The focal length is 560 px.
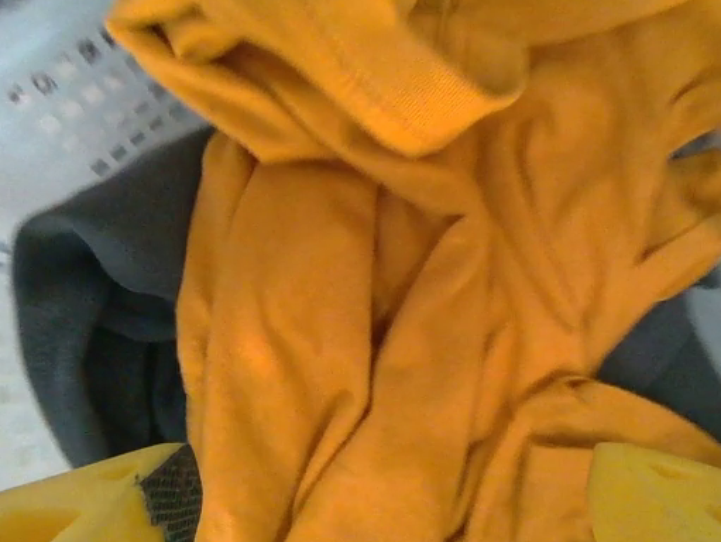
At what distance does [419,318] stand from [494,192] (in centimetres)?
4.8

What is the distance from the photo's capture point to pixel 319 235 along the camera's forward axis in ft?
0.568

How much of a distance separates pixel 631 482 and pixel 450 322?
0.317 feet

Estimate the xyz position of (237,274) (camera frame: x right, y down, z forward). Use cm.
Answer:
(-3.7, 0.1, 17.1)

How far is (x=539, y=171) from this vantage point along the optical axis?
0.580 feet

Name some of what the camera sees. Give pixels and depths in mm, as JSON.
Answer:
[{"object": "orange t-shirt", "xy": [404, 270], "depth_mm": 177}, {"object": "grey t-shirt", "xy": [99, 284], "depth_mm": 173}]

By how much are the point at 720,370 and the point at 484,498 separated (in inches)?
3.81

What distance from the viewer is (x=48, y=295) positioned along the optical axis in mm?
167

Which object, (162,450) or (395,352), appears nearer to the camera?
(162,450)

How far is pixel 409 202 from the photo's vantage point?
17.8 centimetres

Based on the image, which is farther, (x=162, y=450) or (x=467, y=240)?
(x=467, y=240)

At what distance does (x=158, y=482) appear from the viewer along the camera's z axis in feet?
0.269

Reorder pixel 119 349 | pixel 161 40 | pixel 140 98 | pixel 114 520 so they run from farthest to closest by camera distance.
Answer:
pixel 140 98 → pixel 119 349 → pixel 161 40 → pixel 114 520

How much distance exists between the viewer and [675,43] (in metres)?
0.157

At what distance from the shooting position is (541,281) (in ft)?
0.568

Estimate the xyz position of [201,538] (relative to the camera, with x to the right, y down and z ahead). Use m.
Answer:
(-0.048, 0.081, 0.171)

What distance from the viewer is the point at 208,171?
187 millimetres

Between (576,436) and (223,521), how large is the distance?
114mm
